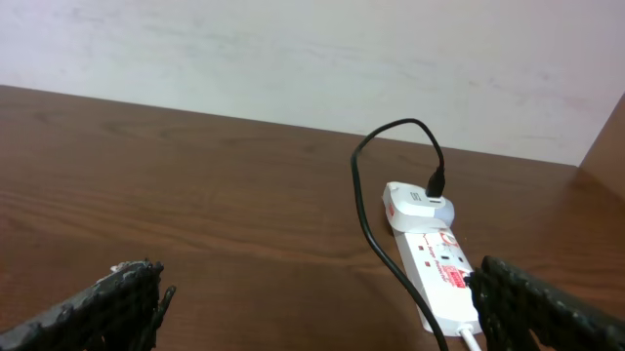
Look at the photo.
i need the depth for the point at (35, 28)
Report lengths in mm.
It's roughly 529 mm from the lens.
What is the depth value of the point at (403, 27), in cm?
The depth is 52.3 cm.
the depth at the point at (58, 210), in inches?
Depth: 13.2 in.
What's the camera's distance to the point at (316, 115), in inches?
Depth: 23.8 in.
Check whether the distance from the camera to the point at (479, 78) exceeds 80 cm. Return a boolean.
False
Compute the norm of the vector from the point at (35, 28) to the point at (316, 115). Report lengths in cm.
Around 50.0 cm, point to point.
